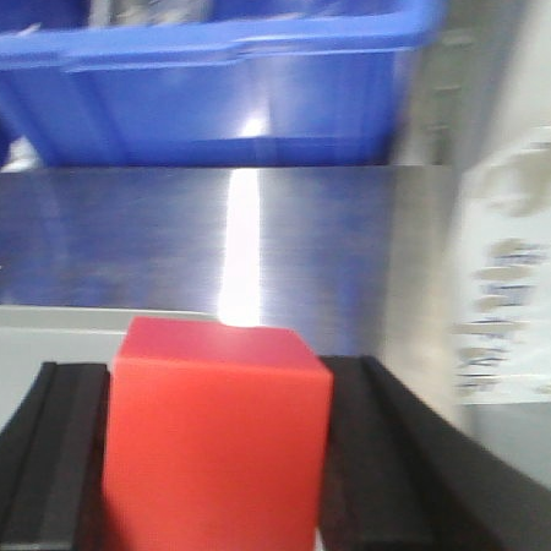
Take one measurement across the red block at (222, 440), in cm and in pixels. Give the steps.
True size: about 3.4 cm
Edge pixels: (107, 431), (326, 449)
Size in the image = sqrt((326 - 107)^2 + (449 - 431)^2) = 220 px
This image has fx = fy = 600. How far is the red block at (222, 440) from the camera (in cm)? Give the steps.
Distance from the camera = focal length * true size / size in the image = 600 * 3.4 / 220 = 9.3 cm
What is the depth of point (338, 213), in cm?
46.3
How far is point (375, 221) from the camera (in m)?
0.452
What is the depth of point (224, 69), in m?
0.408
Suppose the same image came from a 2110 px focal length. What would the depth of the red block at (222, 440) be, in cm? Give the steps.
Distance from the camera = focal length * true size / size in the image = 2110 * 3.4 / 220 = 32.6 cm
